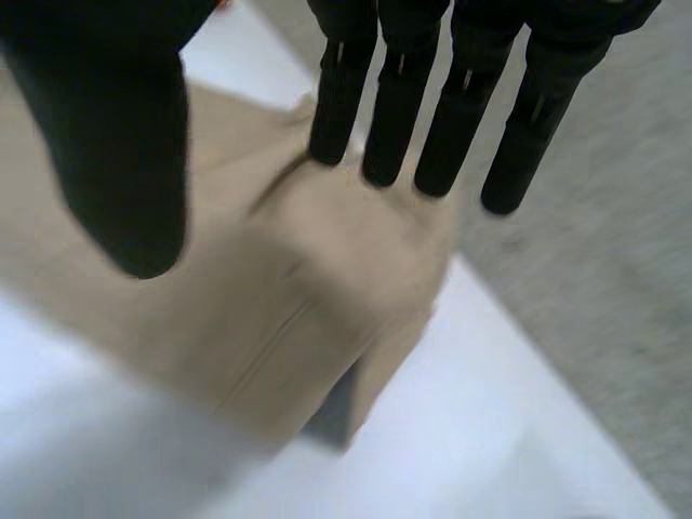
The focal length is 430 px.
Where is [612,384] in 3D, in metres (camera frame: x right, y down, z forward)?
(0.351, 0.167, 0.548)

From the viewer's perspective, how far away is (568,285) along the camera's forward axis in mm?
554

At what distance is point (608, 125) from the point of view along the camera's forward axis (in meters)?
0.499

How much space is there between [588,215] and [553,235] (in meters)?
0.047

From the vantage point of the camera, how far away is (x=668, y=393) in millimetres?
523

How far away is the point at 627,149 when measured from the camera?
0.495 meters

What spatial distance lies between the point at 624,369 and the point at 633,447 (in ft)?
0.343

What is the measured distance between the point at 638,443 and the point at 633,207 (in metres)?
0.306

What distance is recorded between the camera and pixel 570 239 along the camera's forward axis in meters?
0.543

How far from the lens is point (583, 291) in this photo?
0.547 metres

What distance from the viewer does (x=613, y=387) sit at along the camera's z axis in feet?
1.798

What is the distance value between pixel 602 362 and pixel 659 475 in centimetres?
15.5

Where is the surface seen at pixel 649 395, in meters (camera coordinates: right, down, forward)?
(0.388, 0.176, 0.532)

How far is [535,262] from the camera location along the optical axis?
0.568 m

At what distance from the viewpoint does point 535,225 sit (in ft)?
1.840

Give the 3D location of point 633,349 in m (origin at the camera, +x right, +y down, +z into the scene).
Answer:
(0.367, 0.118, 0.532)

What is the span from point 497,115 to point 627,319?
308mm

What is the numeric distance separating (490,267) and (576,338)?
0.144 metres
